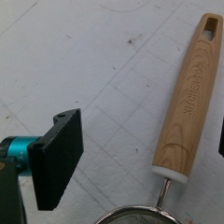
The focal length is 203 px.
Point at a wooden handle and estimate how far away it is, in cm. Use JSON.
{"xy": [190, 103], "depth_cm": 11.8}
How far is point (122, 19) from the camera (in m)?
0.177
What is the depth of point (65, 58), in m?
0.170
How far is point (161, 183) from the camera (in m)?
0.123
